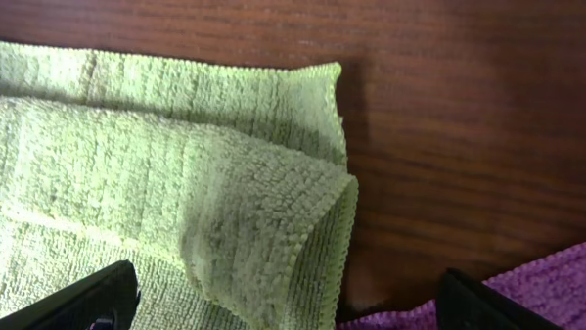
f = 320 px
[request] Turn this picture through a full turn: is the purple cloth at pixel (554, 285) then on the right or left of it?
[reply] right
[request] If the camera rolled a full turn around its lens axis, which side of the image would the purple cloth at pixel (554, 285) be on, left or right?
[reply] right
[request] If x were measured rightward from the left edge, which of the small light-green terry cloth at pixel (160, 162) and the image centre would have the higher x, the object or the centre?
[reply] the centre
